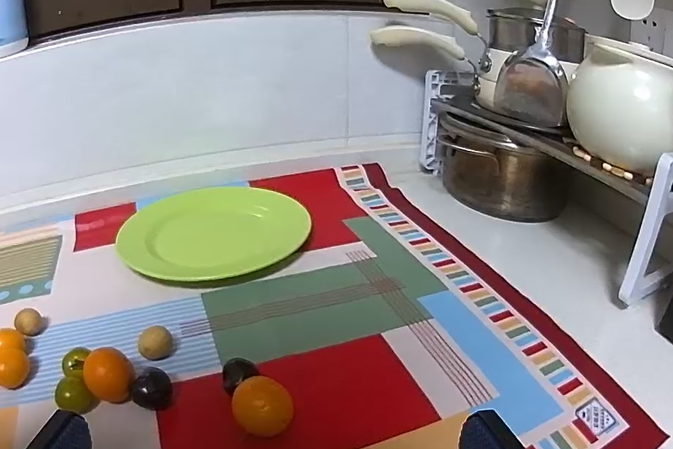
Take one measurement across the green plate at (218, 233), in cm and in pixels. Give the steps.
Physical size ≈ 21.4 cm
Opposite edges: (116, 247), (310, 220)
Size in pixels = √((310 − 116)² + (247 − 220)²) = 196 px
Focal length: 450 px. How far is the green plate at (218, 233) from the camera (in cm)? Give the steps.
Distance from the camera = focal length × physical size / size in pixels = 450 × 21.4 / 196 = 49.1 cm
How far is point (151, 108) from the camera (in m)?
0.53
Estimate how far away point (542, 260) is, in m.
0.44
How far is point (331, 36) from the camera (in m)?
0.54
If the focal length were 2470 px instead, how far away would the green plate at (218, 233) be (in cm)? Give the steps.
Distance from the camera = focal length × physical size / size in pixels = 2470 × 21.4 / 196 = 269.7 cm
